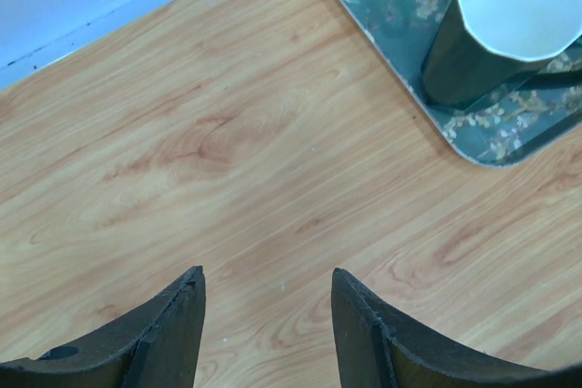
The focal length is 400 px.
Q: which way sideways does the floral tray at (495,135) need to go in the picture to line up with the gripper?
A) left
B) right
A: A
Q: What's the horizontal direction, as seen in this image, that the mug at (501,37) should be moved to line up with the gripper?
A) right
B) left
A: B
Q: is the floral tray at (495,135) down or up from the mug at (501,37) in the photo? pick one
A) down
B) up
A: A
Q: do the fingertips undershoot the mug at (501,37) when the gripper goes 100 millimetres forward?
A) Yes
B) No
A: A
